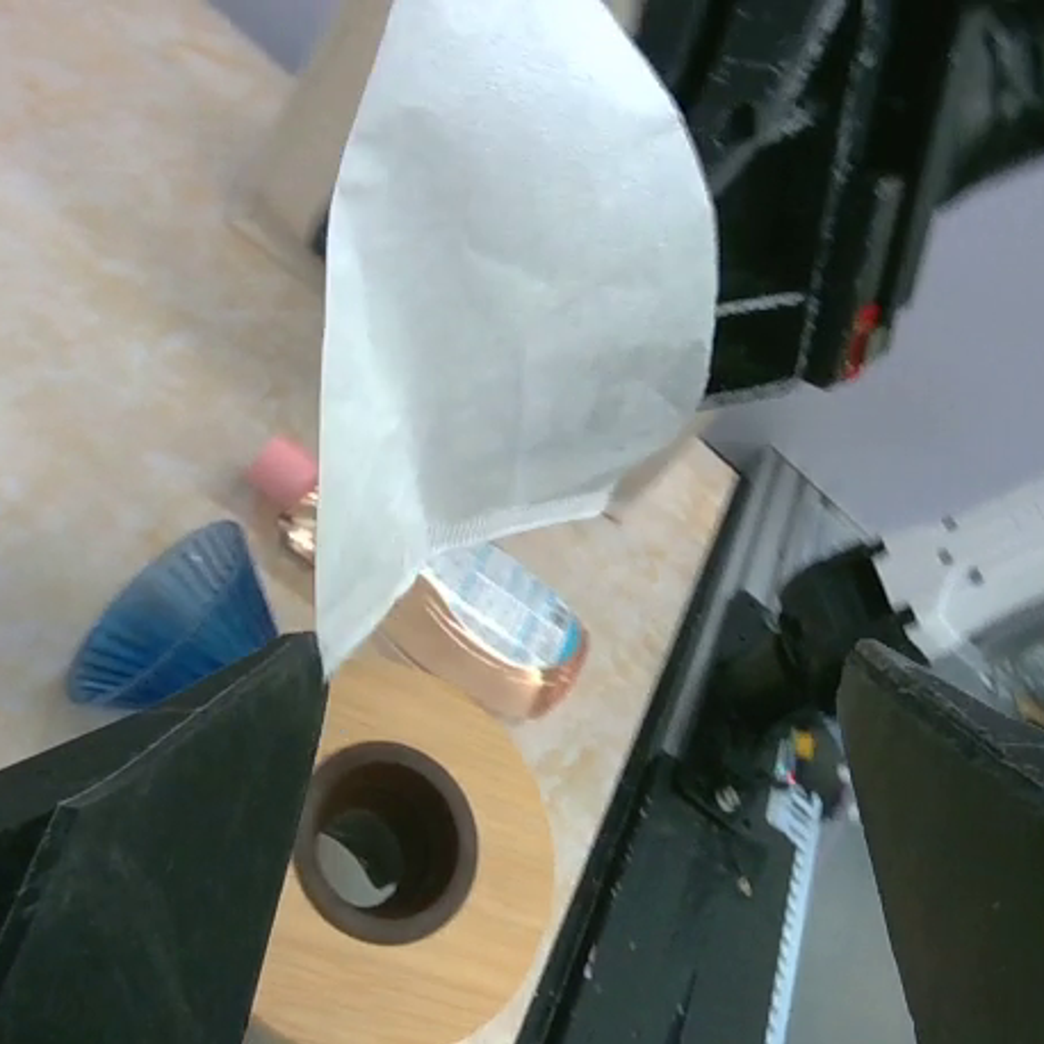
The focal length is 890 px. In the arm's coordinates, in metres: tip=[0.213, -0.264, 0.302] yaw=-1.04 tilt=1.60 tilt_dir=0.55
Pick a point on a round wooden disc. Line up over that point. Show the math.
Round wooden disc: pixel (347, 1001)
Spot straight below the gripper: (293, 922)
Offset right in the picture ≈ 0.019 m
Offset up in the picture ≈ -0.017 m
Picture right, in the arm's axes = (cos(yaw), sin(yaw)) = (cos(-1.04), sin(-1.04)) = (0.506, -0.862)
Picture up, in the arm's axes = (-sin(yaw), cos(yaw)) = (0.862, 0.506)
Move = offset right * picture right + offset up * picture up = 0.019 * (0.506, -0.862) + (-0.017) * (0.862, 0.506) = (-0.005, -0.025) m
Target = tip + move = (0.213, -0.264) + (-0.005, -0.025) = (0.208, -0.289) m
Length of the move = sqrt((-0.005)^2 + (-0.025)^2) = 0.025 m
Lined up before the move (within 0.02 m)? 0.025 >= 0.02, so no
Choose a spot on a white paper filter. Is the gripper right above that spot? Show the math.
White paper filter: pixel (520, 249)
Spot straight below the gripper: (293, 922)
Offset right in the picture ≈ -0.032 m (measured in the arm's xy plane; from this camera angle, the point appears right of the landing spot)
Offset up in the picture ≈ 0.055 m
Picture right, in the arm's axes = (cos(yaw), sin(yaw)) = (cos(-1.04), sin(-1.04)) = (0.506, -0.862)
Picture up, in the arm's axes = (-sin(yaw), cos(yaw)) = (0.862, 0.506)
Move = offset right * picture right + offset up * picture up = -0.032 * (0.506, -0.862) + 0.055 * (0.862, 0.506) = (0.031, 0.055) m
Target = tip + move = (0.213, -0.264) + (0.031, 0.055) = (0.244, -0.209) m
Length of the move = sqrt(0.031^2 + 0.055^2) = 0.063 m
Lined up (within 0.02 m)? 0.063 >= 0.02, so no
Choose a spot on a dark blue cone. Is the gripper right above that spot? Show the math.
Dark blue cone: pixel (201, 639)
Spot straight below the gripper: (293, 922)
Offset right in the picture ≈ -0.041 m
Offset up in the picture ≈ 0.119 m
Picture right, in the arm's axes = (cos(yaw), sin(yaw)) = (cos(-1.04), sin(-1.04)) = (0.506, -0.862)
Picture up, in the arm's axes = (-sin(yaw), cos(yaw)) = (0.862, 0.506)
Move = offset right * picture right + offset up * picture up = -0.041 * (0.506, -0.862) + 0.119 * (0.862, 0.506) = (0.082, 0.096) m
Target = tip + move = (0.213, -0.264) + (0.082, 0.096) = (0.295, -0.168) m
Length of the move = sqrt(0.082^2 + 0.096^2) = 0.126 m
Lined up (within 0.02 m)? 0.126 >= 0.02, so no
